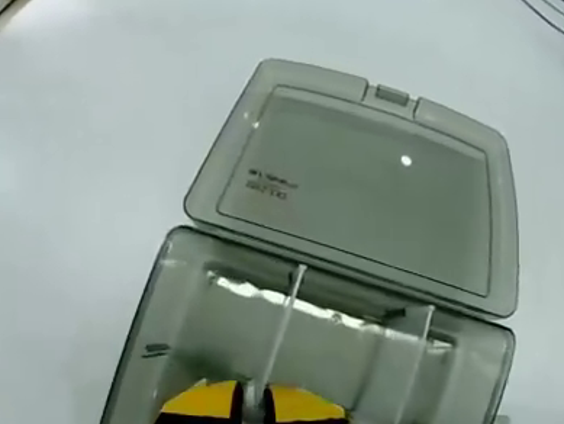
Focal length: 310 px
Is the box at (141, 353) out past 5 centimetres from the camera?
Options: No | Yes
Yes

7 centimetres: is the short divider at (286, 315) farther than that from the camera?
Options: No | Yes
Yes

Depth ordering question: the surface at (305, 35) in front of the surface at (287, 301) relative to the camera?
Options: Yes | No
No

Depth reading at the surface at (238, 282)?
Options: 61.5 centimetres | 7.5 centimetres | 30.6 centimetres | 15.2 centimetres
15.2 centimetres

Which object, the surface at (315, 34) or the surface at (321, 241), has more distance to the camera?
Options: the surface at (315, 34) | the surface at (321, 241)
the surface at (315, 34)

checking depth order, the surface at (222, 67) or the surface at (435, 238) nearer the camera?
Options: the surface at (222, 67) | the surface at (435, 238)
the surface at (435, 238)

